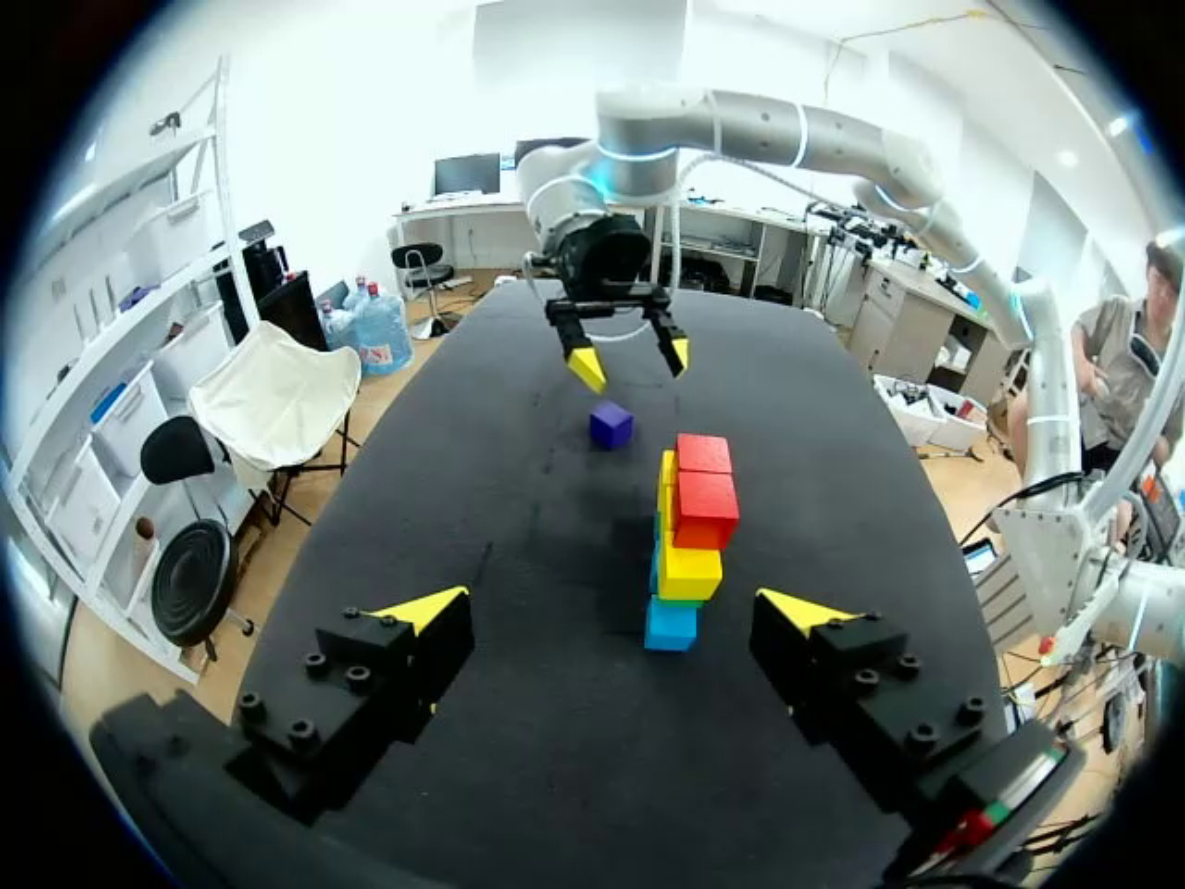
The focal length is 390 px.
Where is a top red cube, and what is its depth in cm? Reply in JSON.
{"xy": [700, 452], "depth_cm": 22.3}
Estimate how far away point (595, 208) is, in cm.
38.9
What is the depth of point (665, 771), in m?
0.18
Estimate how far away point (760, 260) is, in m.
2.43
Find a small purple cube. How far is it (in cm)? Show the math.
Position in the image: (611, 425)
Opposite edges: (591, 416), (630, 436)
Apparent span = √((630 − 591)² + (436 − 416)²) = 44 px
Real span ≈ 4.5 cm
Depth = focal length × real span / apparent span = 390 × 4.5 / 44 = 39.9 cm
